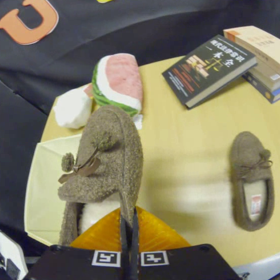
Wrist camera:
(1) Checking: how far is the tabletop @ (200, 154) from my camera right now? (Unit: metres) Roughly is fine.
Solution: 0.37 meters
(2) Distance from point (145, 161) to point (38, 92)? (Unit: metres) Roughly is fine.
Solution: 0.85 meters
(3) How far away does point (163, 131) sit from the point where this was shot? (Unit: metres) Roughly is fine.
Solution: 0.44 meters
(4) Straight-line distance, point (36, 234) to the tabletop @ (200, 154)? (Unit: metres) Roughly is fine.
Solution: 0.45 meters
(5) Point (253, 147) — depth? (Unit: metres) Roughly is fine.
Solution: 0.26 meters
